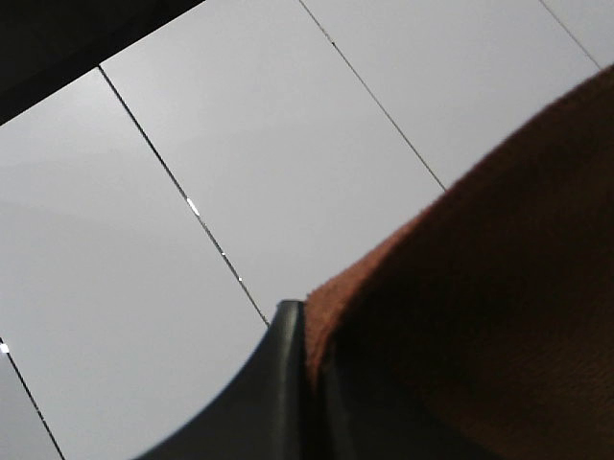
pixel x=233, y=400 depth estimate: 0.07 m
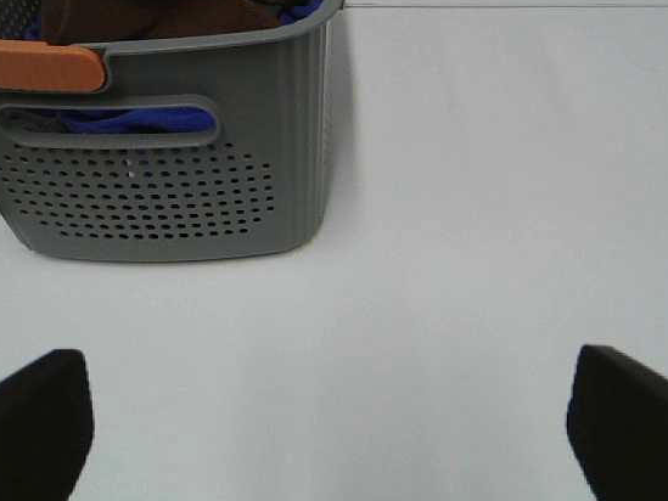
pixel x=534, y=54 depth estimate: 0.62 m
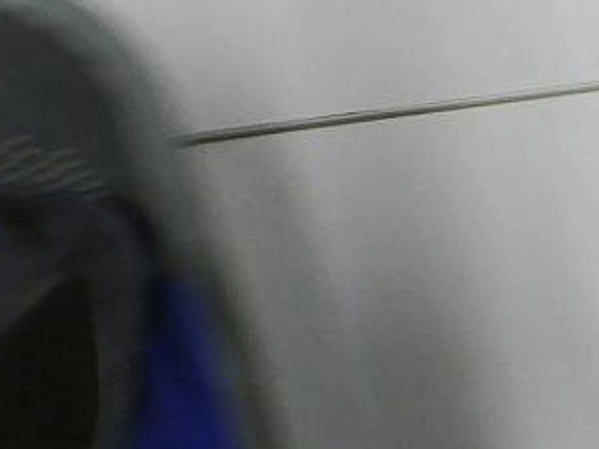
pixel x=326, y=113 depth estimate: 0.41 m
